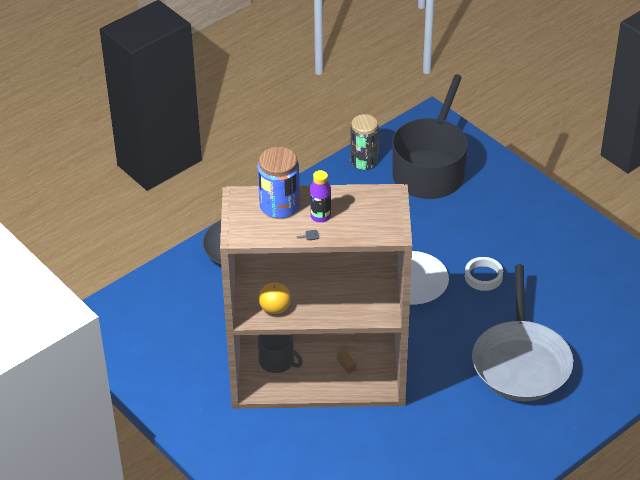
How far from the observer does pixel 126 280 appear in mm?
4111

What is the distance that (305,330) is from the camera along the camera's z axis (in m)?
3.620

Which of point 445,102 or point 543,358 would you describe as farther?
point 445,102

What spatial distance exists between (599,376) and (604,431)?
16.7cm

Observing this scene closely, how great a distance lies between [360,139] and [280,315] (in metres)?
0.824

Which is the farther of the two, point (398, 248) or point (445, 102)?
point (445, 102)

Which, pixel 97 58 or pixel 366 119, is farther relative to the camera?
pixel 97 58

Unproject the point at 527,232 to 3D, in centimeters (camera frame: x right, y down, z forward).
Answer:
(54.1, -2.0, 422.1)

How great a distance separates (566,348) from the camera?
3882 mm

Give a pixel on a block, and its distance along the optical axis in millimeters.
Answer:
(346, 361), 3856 millimeters

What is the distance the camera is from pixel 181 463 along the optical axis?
3.697 m

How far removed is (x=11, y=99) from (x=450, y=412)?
245.2 centimetres

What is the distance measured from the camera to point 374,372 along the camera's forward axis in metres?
3.865

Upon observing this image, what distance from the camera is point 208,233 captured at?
418.1cm

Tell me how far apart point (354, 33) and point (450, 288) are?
6.554 ft

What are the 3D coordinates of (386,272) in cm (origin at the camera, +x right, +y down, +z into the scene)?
(15.4, 7.5, 374.0)

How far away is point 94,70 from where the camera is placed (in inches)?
225.55

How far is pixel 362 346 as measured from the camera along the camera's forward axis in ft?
12.874
